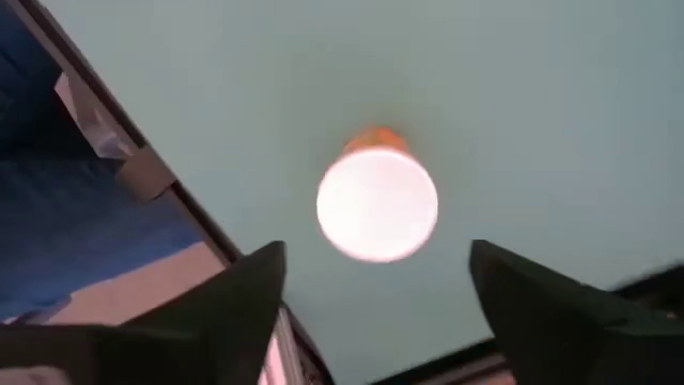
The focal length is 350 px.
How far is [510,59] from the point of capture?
0.514ft

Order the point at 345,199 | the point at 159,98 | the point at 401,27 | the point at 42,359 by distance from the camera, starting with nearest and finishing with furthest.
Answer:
1. the point at 42,359
2. the point at 345,199
3. the point at 401,27
4. the point at 159,98

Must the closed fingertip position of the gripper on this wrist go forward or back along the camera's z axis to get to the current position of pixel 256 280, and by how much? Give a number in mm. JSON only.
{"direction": "back", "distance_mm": 30}

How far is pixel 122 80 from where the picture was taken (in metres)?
0.173

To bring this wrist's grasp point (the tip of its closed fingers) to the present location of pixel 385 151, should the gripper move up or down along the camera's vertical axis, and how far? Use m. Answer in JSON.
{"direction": "up", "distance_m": 0.033}

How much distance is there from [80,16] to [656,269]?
324 mm

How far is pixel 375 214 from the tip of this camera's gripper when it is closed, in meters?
0.017

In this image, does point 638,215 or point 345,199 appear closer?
point 345,199

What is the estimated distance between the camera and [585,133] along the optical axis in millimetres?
165

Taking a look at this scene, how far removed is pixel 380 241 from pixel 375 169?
28 mm

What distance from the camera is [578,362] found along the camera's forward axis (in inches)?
2.48

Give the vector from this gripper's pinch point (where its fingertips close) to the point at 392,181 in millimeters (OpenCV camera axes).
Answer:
(6, -23, 8)

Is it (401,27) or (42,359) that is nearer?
(42,359)

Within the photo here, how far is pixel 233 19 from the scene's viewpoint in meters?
0.160

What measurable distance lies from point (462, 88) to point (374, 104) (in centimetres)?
4.2

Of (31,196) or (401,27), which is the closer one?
(401,27)

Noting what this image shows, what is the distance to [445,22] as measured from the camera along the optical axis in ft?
0.503

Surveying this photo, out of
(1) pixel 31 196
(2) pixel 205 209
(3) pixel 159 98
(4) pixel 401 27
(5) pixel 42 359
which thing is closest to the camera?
(5) pixel 42 359

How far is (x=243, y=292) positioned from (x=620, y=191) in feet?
0.629

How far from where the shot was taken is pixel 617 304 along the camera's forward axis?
6.5 centimetres

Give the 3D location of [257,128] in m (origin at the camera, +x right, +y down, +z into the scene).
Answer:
(-0.045, -0.034, 0.179)

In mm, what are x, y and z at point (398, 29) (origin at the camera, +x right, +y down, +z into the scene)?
(25, -75, 156)

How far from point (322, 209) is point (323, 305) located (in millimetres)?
115

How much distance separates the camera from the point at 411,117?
170 millimetres

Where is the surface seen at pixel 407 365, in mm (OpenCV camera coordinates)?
(42, 112, 226)

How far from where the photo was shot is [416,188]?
0.385 ft

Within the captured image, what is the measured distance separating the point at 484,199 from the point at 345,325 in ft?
0.379
